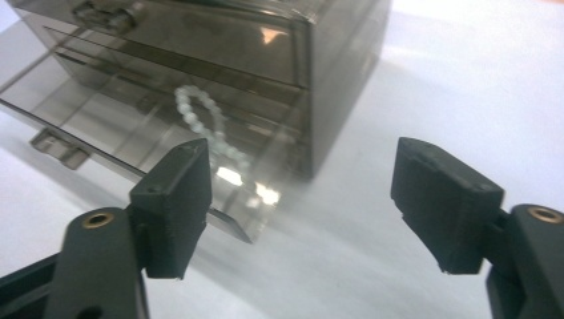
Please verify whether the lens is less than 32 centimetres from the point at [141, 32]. yes
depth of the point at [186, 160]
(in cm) 8.4 centimetres
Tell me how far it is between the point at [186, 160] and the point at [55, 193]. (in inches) 6.6 inches
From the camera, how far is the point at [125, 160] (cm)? 20.5 centimetres
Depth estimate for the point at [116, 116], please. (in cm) 22.8 centimetres
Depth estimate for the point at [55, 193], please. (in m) 0.194 metres
